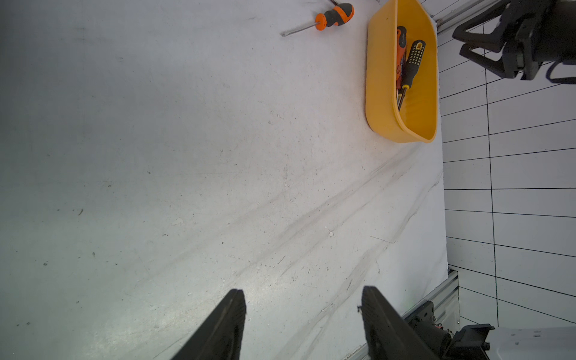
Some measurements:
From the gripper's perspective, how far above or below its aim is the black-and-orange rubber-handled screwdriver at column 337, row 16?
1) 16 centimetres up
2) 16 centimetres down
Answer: 1
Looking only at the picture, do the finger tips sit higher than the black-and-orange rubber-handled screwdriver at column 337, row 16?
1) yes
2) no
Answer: 2
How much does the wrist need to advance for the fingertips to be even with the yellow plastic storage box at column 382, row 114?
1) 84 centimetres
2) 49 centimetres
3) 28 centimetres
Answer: 3
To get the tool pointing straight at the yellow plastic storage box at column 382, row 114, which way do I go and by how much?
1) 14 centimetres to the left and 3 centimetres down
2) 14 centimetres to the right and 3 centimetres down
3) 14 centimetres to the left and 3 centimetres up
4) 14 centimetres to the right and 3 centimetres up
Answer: 4
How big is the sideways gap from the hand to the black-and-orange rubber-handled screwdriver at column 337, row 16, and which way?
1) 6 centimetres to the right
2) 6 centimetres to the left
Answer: 1
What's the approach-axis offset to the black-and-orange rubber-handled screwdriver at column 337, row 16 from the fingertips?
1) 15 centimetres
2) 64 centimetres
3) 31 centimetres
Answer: 3
